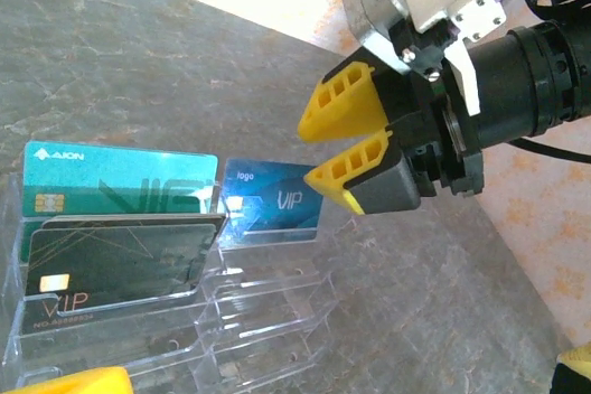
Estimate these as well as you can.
Is the bright blue credit card near 271,202's width bigger than 7.3 centimetres? Answer yes or no. -> No
Tell me how far into the scene the teal card near 119,168 sits, measured from the camera. In cm, please. Write numbers in words. -> Twenty-one centimetres
The black card near 113,270 or the bright blue credit card near 271,202, which one's closer? -> The black card
